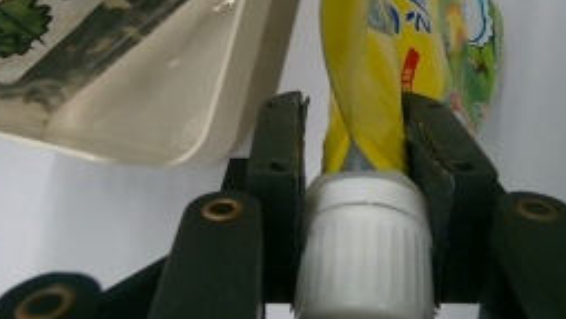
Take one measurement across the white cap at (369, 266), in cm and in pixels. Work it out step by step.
Physical size ≈ 2.0 cm
Edges: (301, 266), (431, 266)
Size in pixels = 431 - 301 = 130 px
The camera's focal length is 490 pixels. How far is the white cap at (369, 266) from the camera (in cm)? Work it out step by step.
Depth = focal length × physical size / size in pixels = 490 × 2.0 / 130 = 7.5 cm
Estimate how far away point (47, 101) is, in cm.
26.6
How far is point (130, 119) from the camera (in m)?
0.30
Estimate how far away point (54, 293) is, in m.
0.06
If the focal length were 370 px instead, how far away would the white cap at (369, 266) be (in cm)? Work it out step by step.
Depth = focal length × physical size / size in pixels = 370 × 2.0 / 130 = 5.7 cm
